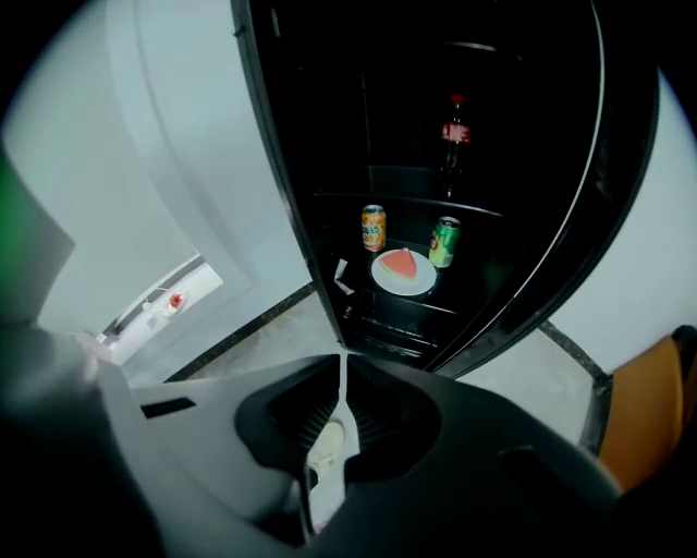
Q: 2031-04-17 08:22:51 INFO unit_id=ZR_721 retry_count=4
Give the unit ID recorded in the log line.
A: The unit ID is ZR_721.
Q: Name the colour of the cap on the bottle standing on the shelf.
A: Red
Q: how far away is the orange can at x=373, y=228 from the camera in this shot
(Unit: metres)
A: approx. 0.403 meters
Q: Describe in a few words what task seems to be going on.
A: Reaching into an open fridge
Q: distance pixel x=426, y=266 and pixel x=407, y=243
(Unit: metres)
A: approx. 0.110 meters
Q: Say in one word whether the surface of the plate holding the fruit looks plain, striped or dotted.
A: Plain
